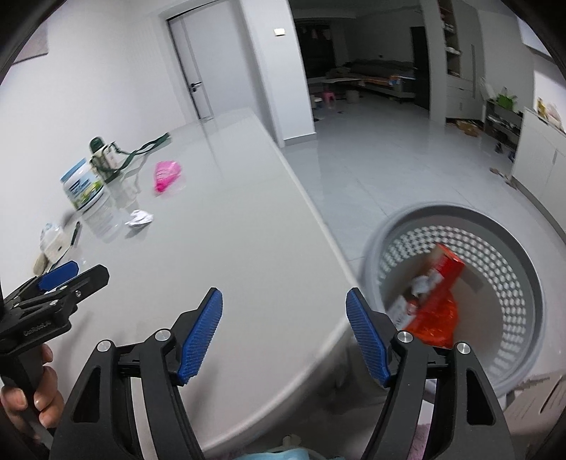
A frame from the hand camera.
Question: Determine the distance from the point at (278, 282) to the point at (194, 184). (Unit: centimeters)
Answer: 28.4 centimeters

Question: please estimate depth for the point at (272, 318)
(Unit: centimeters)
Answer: 17.1 centimeters

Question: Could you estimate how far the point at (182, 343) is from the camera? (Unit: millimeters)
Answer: 71 millimeters

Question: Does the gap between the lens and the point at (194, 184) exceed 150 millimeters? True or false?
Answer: true

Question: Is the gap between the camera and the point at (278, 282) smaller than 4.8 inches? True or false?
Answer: false

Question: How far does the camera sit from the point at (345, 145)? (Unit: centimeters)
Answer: 203.7 centimeters

